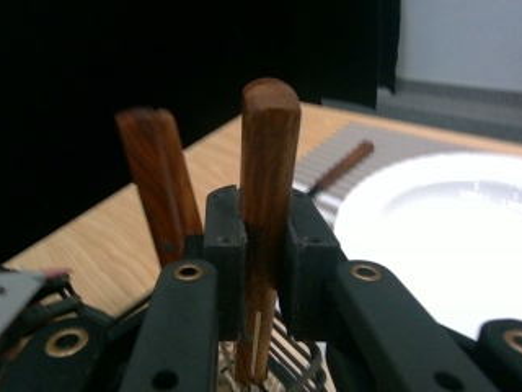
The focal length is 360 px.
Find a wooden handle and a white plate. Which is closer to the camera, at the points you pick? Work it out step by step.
Wooden handle: pixel (149, 134), depth: about 15.2 cm
White plate: pixel (457, 216), depth: about 31.9 cm
Comparison: 15.2 < 31.9
Closer: wooden handle
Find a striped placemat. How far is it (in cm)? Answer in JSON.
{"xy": [398, 147], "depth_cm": 44.3}
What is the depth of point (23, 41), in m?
0.953
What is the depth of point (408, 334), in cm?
5.5
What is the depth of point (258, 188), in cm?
7.9
